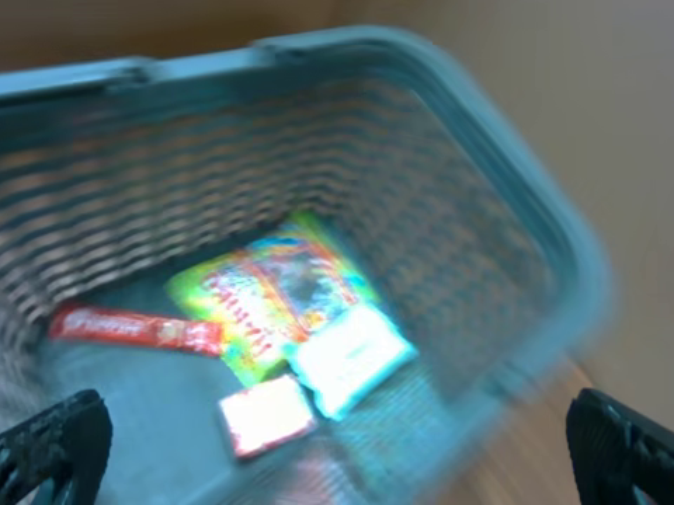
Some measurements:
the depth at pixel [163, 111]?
It's about 0.315 m away.

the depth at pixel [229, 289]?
It's about 0.477 m away.

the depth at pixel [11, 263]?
It's about 0.341 m away.

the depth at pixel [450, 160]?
It's about 0.425 m away.

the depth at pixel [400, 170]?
It's about 0.472 m away.

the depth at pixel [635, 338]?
It's about 0.598 m away.

